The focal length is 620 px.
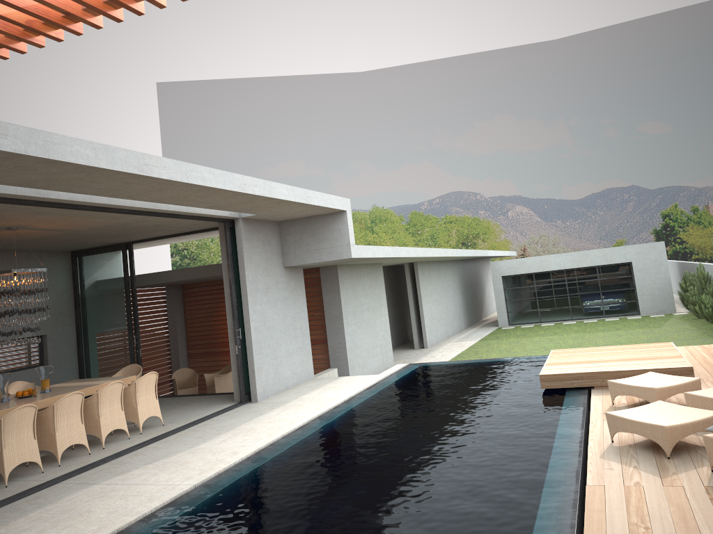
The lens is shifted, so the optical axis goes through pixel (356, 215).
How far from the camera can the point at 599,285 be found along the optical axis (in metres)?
24.8

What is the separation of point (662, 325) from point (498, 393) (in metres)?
13.5

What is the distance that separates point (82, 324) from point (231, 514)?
9285 millimetres

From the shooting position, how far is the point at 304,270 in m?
15.5

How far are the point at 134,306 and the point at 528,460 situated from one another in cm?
940

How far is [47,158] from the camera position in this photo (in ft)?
17.9

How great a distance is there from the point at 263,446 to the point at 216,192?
10.8ft

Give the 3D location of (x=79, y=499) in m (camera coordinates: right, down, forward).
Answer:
(-2.84, 2.91, 6.30)

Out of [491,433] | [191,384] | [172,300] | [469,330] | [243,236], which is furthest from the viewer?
[469,330]

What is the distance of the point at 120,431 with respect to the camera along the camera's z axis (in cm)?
945

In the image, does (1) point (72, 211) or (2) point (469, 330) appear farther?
(2) point (469, 330)

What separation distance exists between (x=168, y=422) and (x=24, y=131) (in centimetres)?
600

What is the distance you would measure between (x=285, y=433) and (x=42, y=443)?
10.0ft

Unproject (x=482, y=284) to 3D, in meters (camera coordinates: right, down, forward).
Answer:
(6.58, 3.63, 32.20)

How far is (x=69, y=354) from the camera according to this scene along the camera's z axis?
13.1m

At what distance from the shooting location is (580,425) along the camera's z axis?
690cm

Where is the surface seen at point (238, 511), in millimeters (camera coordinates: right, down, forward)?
(-1042, 2618, 5434)

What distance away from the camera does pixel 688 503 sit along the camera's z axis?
449 centimetres

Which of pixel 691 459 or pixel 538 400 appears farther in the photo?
pixel 538 400

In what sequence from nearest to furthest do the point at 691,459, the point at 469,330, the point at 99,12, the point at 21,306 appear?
1. the point at 99,12
2. the point at 691,459
3. the point at 21,306
4. the point at 469,330

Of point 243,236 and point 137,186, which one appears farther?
point 243,236

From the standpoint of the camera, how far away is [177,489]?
6240mm

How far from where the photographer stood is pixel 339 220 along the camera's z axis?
11925 millimetres
